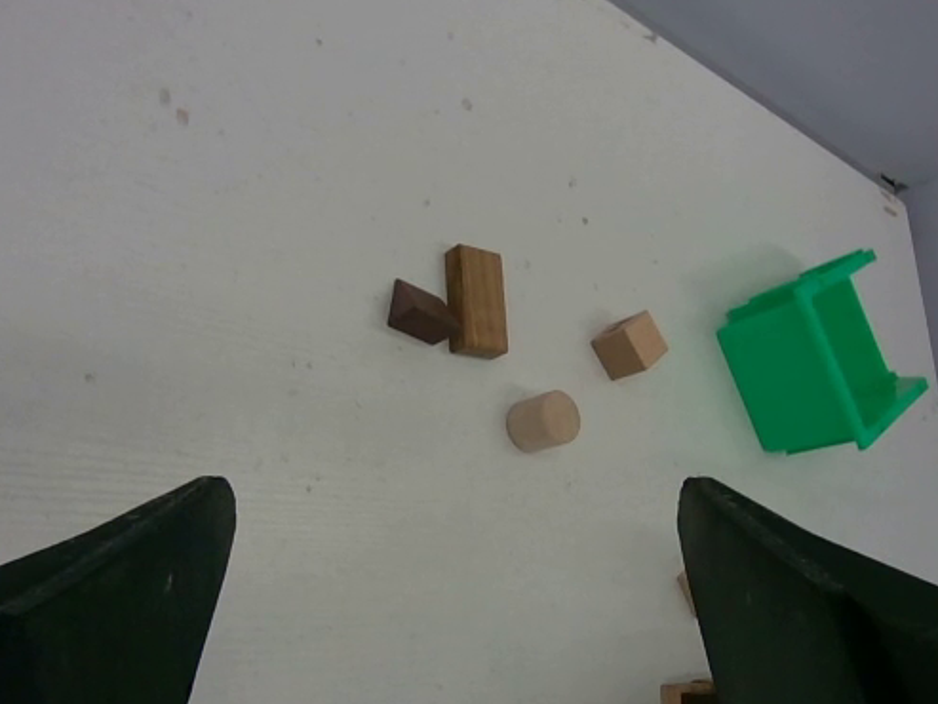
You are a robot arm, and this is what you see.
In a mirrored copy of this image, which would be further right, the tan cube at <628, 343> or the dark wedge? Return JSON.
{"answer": "the dark wedge"}
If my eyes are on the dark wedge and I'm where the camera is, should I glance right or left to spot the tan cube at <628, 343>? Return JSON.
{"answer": "right"}
